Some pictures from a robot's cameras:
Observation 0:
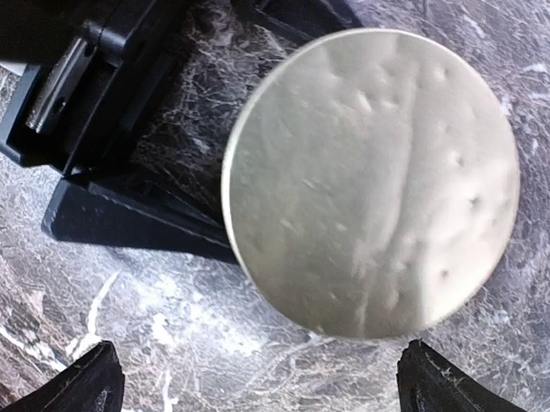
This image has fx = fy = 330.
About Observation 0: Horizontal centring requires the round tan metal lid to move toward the left.
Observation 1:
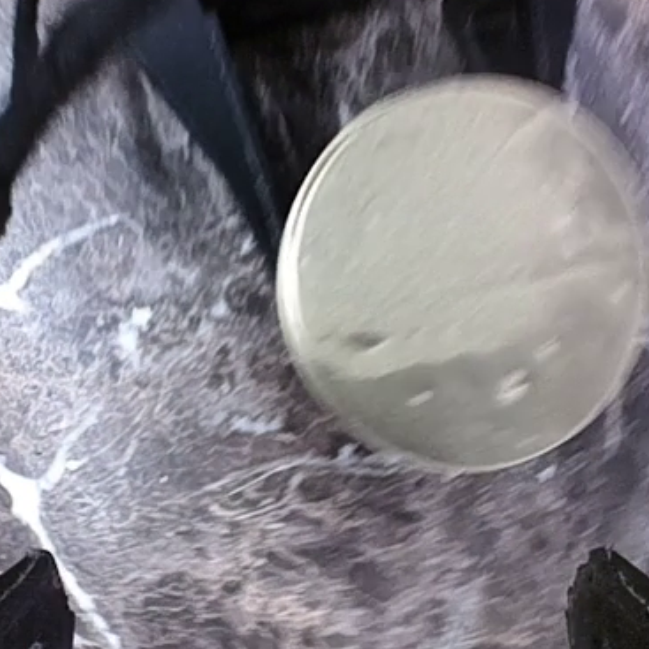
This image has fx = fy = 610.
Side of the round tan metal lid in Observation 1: right.
